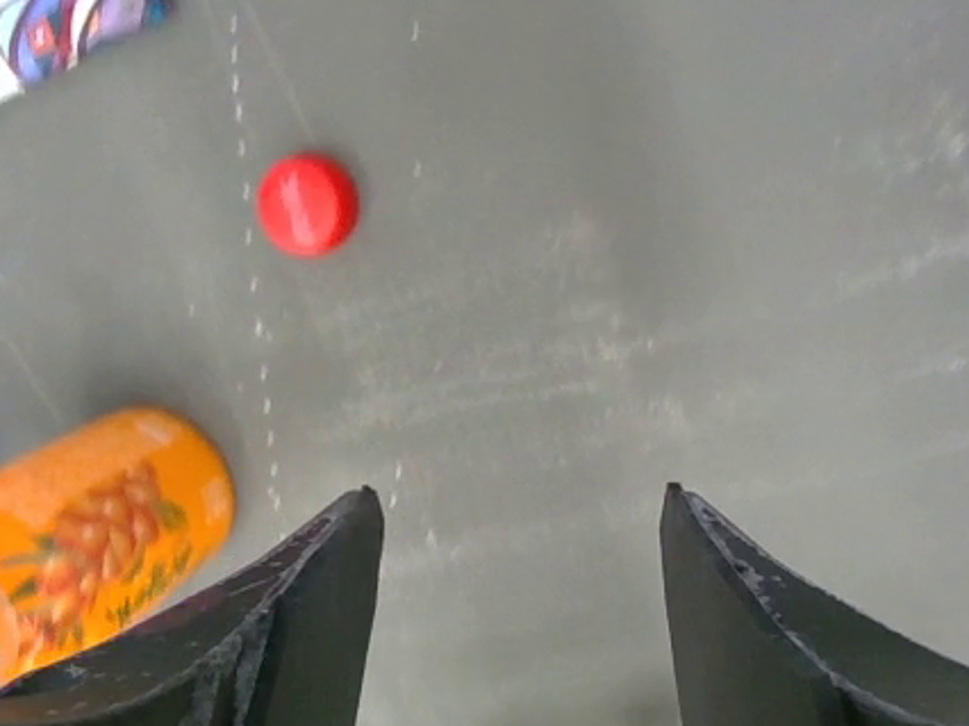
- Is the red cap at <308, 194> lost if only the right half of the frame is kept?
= yes
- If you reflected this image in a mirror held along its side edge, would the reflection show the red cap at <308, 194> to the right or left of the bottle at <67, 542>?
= left
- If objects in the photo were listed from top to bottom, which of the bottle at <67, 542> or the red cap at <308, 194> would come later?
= the bottle
